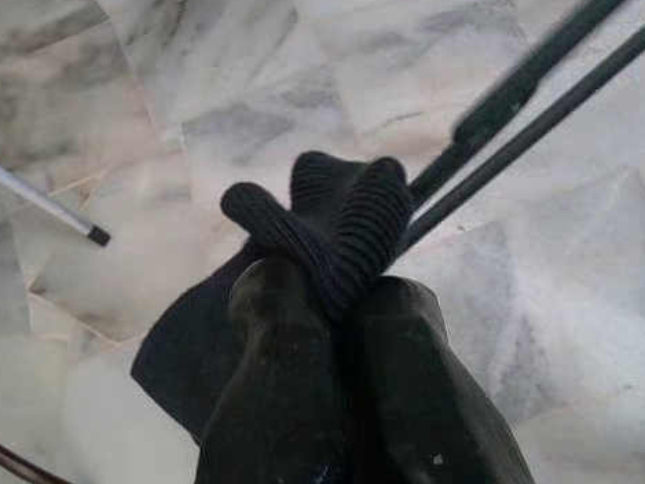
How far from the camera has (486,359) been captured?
695 mm

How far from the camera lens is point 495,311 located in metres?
0.715

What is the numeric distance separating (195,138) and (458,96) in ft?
1.387

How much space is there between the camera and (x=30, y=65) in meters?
1.091

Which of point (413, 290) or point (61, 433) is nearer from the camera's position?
point (413, 290)

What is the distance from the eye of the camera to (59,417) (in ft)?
2.644

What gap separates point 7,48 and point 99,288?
61.6 centimetres

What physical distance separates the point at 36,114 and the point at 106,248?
34.9 cm

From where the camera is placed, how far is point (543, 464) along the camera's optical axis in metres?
0.635

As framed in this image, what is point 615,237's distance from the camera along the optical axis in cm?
71.9

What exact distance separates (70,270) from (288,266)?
911 mm

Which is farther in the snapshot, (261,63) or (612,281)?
(261,63)

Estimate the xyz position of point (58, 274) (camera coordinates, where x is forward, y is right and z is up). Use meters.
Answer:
(0.895, -0.438, -0.054)

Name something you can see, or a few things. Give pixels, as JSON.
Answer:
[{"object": "dark cloth", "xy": [322, 230]}, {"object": "thin black hanger", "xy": [521, 83]}]

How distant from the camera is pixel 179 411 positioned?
0.116 metres

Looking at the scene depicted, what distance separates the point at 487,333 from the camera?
70.6 cm

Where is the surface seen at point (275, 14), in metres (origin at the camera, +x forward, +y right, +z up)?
(0.980, -0.083, 0.395)

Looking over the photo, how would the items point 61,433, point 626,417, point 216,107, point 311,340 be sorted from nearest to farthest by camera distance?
point 311,340 → point 626,417 → point 61,433 → point 216,107
